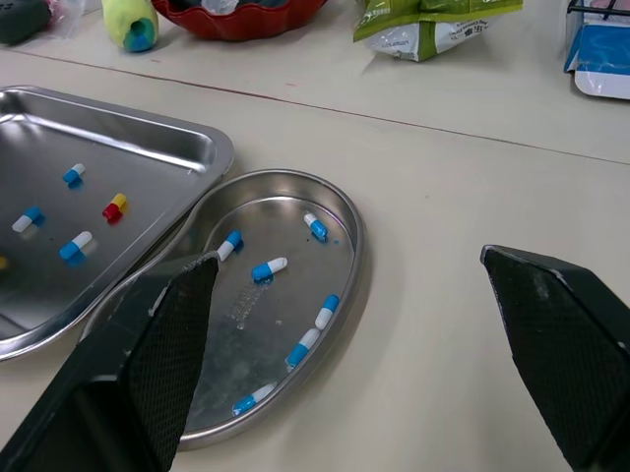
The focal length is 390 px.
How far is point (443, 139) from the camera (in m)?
0.299
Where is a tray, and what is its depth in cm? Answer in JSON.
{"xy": [162, 161], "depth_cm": 31.4}
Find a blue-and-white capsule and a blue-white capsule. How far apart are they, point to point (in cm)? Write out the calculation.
Blue-and-white capsule: at (325, 320), depth ≈ 19.6 cm
Blue-white capsule: at (316, 225), depth ≈ 23.9 cm
Offset across the image ≈ 5.0 cm
Depth offset = 23.9 - 19.6 = 4.3 cm
Total distance = √(offset across the image² + depth offset²) = √(5.0² + 4.3²) = 6.6 cm
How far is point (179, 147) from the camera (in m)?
0.308
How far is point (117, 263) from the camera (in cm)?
21.3
